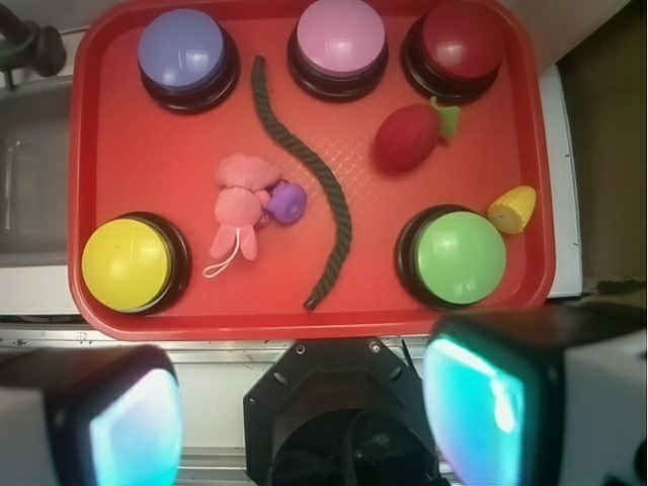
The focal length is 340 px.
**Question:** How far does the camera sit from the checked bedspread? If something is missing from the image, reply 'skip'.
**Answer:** skip

